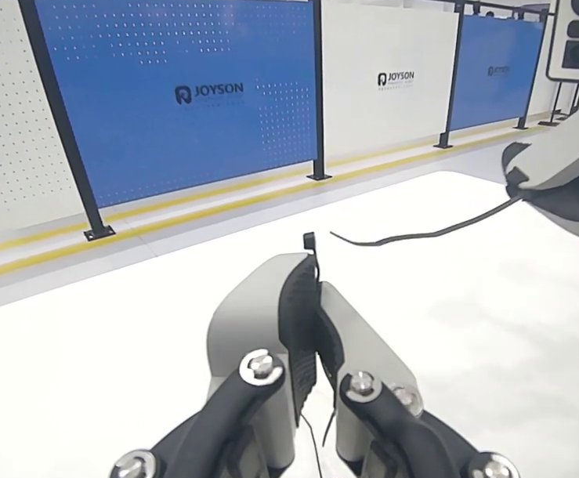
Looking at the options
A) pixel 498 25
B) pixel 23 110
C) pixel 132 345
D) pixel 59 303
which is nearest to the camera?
pixel 132 345

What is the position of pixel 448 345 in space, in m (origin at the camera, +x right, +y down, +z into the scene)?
(0.132, 0.089, 0.297)

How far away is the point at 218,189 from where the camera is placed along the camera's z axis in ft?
8.301

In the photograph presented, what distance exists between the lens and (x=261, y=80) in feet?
7.553

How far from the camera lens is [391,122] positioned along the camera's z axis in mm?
3013

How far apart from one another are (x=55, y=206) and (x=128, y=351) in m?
1.905

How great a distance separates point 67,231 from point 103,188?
31.0cm

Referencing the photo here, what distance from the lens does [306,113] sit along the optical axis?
2539 mm

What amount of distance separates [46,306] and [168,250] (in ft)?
5.110

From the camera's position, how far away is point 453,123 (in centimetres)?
336.6

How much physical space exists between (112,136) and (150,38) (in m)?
0.506

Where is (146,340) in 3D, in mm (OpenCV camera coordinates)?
(-128, 91, 331)

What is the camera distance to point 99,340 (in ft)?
1.104

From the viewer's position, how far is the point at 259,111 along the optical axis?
2.364m

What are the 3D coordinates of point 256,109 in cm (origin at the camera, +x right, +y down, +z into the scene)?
(-19.5, -77.3, 235.0)

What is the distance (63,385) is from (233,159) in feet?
7.180

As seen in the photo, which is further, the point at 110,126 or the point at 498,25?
the point at 498,25

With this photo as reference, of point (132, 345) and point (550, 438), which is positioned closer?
point (550, 438)

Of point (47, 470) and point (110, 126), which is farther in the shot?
point (110, 126)

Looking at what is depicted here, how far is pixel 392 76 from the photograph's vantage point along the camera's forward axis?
2.833m

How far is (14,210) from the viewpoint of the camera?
182.7 cm

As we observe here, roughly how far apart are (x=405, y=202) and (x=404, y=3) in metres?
2.795

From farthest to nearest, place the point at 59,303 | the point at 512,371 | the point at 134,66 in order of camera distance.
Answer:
the point at 134,66, the point at 59,303, the point at 512,371
